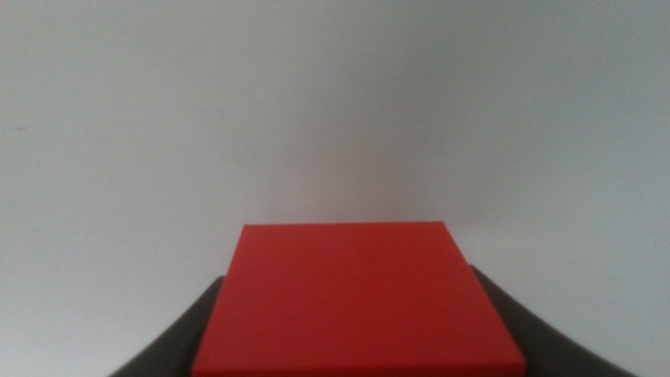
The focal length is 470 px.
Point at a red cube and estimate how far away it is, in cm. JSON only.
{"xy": [356, 298], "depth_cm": 9.6}
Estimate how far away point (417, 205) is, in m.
0.157
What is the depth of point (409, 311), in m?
0.092
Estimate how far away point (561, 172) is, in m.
0.156
